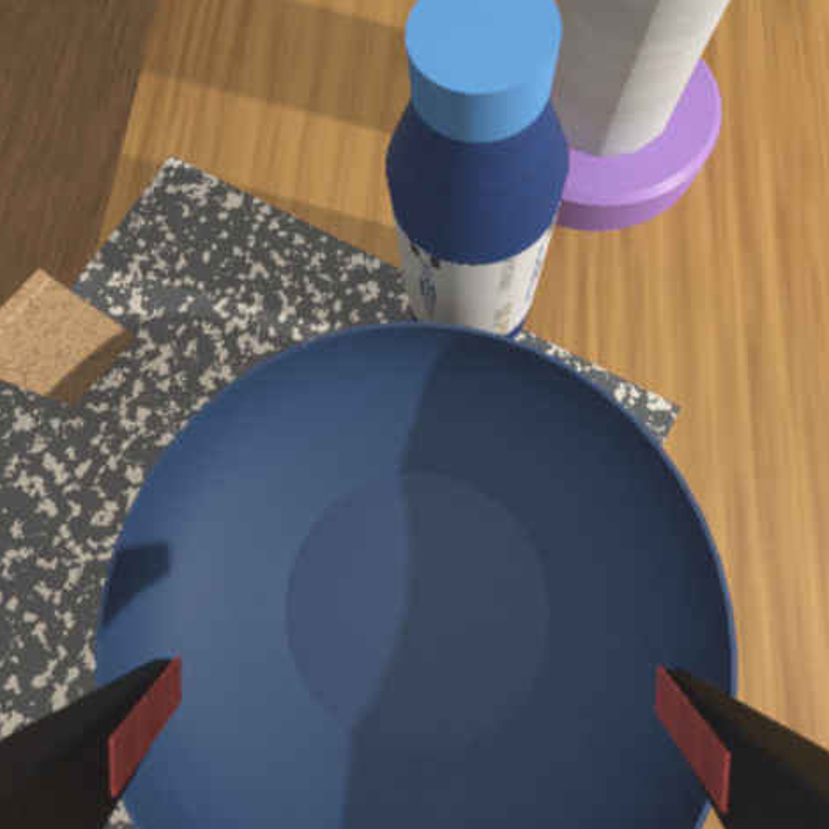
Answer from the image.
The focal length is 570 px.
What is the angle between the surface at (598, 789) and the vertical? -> Around 46°
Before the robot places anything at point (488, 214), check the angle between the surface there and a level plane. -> Around 67°
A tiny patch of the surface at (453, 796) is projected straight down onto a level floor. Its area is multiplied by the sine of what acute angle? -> Around 64°
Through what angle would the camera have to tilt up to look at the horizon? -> Around 75°
